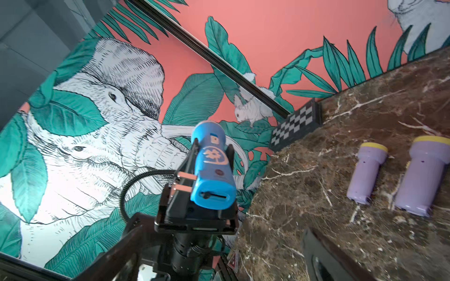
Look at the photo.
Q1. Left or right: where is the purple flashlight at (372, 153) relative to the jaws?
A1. Right

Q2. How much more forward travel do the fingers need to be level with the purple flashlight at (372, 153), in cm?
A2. 22.8 cm

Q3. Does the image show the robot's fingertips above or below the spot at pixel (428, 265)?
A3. Above

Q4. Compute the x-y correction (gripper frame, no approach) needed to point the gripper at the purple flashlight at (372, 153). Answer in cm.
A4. 31.3 cm right / 7.6 cm down

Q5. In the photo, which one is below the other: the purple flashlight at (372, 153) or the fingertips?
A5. The fingertips

